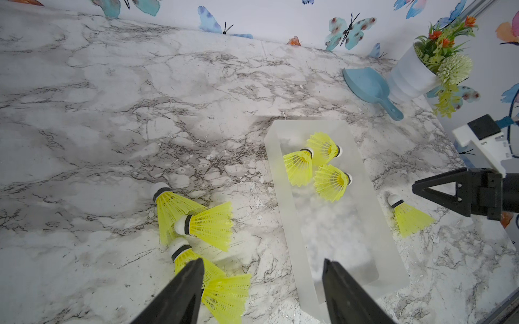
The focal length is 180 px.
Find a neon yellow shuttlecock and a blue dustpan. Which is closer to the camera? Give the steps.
Neon yellow shuttlecock: pixel (208, 225), depth ~ 24.7 cm
Blue dustpan: pixel (366, 82), depth ~ 54.3 cm
Compare the depths: 24.7 < 54.3
Closer to the camera: neon yellow shuttlecock
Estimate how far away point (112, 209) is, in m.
0.248
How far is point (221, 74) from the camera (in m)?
0.394
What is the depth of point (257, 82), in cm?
41.8
